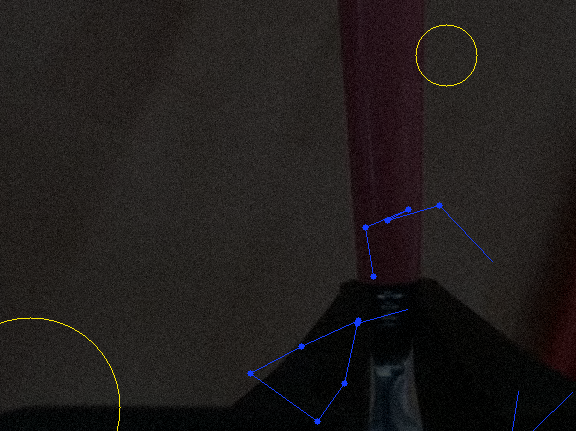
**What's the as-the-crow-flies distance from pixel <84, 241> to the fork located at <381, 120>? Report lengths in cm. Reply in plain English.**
Straight line: 9.6 cm.

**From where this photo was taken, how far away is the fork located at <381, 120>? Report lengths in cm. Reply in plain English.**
Its depth is about 9.8 cm.

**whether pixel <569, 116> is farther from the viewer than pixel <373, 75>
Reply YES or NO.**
YES.

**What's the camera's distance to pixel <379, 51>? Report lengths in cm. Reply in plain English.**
It's about 9.8 cm away.

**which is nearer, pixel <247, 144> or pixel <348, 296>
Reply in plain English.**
Pixel <348, 296>, I think.

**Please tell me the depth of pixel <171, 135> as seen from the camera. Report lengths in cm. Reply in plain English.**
15.9 cm, roughly.

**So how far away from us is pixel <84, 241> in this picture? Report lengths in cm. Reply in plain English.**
Roughly 14.9 cm from the viewpoint.

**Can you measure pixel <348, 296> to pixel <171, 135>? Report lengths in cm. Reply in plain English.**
8.9 cm

